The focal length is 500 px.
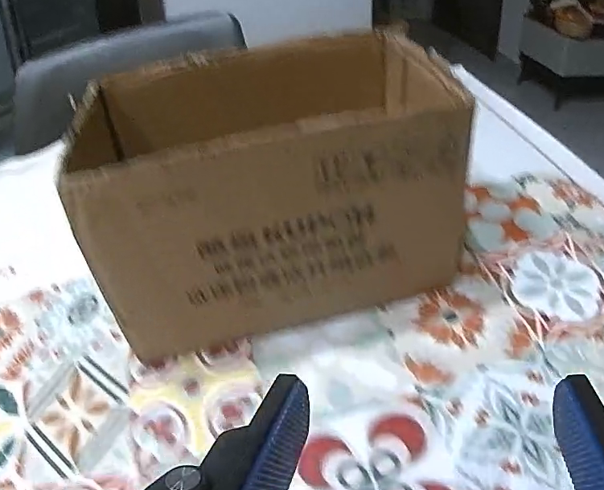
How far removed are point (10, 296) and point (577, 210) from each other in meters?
0.53

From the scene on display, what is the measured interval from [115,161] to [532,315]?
33.0cm

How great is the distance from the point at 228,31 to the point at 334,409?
1.822ft

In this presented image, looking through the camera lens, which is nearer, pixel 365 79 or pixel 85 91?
pixel 365 79

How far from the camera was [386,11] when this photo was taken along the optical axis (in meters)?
3.25

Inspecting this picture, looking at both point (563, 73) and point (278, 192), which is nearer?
point (278, 192)

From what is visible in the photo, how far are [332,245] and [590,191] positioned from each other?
29.0cm

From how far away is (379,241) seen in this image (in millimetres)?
296

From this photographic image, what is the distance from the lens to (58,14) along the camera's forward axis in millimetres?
1236

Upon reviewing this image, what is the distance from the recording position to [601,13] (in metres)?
1.90

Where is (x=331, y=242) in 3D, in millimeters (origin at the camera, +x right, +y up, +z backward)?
(17, 2, -288)

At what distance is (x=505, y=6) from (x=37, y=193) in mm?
2625

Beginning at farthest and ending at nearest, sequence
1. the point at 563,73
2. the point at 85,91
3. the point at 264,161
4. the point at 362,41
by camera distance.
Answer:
the point at 563,73 > the point at 85,91 > the point at 362,41 > the point at 264,161

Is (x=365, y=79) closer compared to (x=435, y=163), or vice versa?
(x=435, y=163)

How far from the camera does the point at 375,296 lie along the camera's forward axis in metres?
0.33

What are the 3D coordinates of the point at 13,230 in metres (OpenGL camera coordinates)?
(-0.328, 0.018, -0.487)

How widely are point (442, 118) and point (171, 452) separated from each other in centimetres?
24.7

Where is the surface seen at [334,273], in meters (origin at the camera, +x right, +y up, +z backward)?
(0.020, -0.018, -0.306)

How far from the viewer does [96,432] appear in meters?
0.29

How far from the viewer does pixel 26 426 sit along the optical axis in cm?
29.7

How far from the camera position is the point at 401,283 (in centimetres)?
32.8

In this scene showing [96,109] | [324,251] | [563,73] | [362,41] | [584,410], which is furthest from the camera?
[563,73]

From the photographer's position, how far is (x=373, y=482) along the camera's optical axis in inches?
9.69
